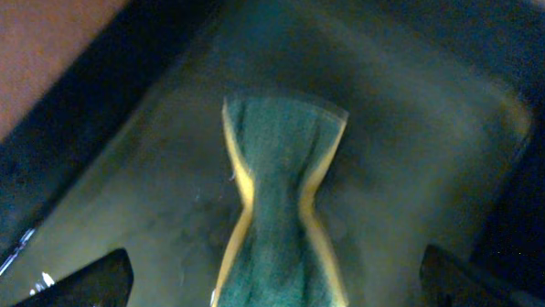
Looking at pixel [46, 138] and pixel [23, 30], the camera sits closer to pixel [46, 138].
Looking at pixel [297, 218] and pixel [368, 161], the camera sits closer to pixel [297, 218].
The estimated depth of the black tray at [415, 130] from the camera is 15cm.
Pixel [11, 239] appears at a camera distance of 14cm.
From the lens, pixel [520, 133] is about 15cm away.
